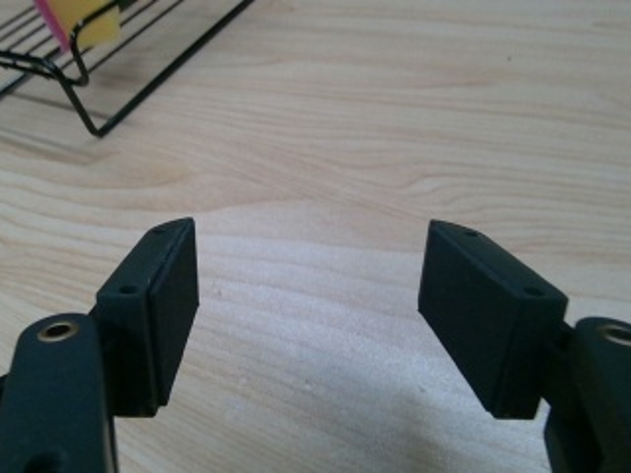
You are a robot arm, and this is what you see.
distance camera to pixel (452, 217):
6.6 inches
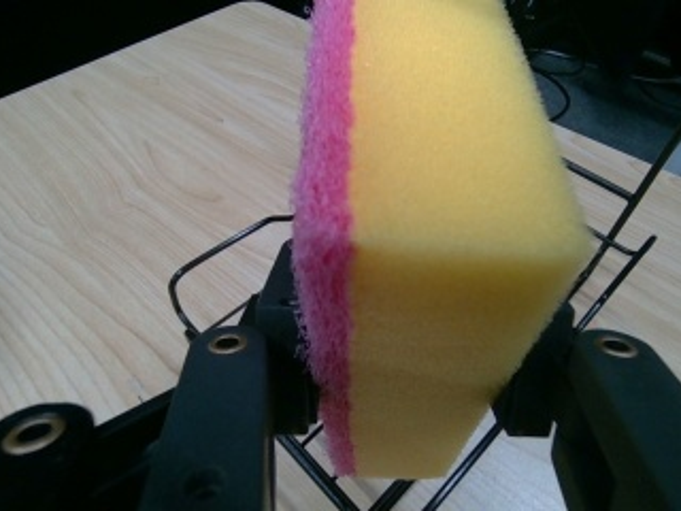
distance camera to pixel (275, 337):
3.1 inches
